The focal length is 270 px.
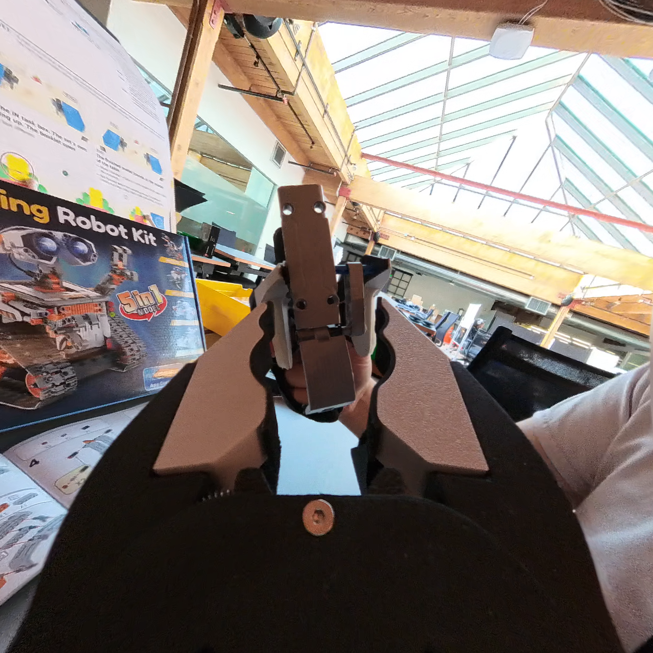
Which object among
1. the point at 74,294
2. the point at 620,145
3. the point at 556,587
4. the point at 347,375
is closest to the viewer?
the point at 556,587

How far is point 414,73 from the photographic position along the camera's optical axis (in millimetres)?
4579

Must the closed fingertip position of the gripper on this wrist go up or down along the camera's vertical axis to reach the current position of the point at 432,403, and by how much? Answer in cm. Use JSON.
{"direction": "down", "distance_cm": 3.6}

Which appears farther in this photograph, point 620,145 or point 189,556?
point 620,145

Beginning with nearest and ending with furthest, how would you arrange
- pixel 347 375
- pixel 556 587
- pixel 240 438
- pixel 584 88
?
1. pixel 556 587
2. pixel 240 438
3. pixel 347 375
4. pixel 584 88

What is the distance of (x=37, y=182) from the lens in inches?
12.93

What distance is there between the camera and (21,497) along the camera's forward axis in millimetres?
198

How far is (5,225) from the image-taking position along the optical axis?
9.65 inches

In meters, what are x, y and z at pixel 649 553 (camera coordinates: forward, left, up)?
(0.204, -0.240, -0.169)

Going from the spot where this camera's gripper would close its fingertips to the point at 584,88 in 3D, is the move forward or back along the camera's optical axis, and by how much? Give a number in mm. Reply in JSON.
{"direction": "forward", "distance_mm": 4032}

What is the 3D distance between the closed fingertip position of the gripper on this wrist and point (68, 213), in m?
0.323

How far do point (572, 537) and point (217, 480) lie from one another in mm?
72

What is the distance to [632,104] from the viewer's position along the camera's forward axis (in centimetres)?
404.2

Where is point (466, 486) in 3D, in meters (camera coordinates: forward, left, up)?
(0.058, -0.030, -0.034)

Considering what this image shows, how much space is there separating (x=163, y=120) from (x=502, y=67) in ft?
19.546

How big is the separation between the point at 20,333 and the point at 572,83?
6.758 meters

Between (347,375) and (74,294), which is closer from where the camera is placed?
(347,375)

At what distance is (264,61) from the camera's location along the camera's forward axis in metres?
4.025

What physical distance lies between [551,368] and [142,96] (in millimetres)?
1268

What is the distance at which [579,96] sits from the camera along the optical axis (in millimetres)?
4310

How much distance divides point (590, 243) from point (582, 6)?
14.932ft

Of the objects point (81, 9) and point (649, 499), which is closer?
point (649, 499)

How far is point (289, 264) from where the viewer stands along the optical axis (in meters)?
0.147

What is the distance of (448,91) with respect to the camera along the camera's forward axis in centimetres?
478.9

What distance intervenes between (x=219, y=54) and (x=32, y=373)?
18.867 ft

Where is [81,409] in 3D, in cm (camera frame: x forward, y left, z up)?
(26.6, 23.8, -8.1)

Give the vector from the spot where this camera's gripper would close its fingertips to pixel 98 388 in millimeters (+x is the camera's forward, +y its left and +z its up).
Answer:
(129, 233, -78)
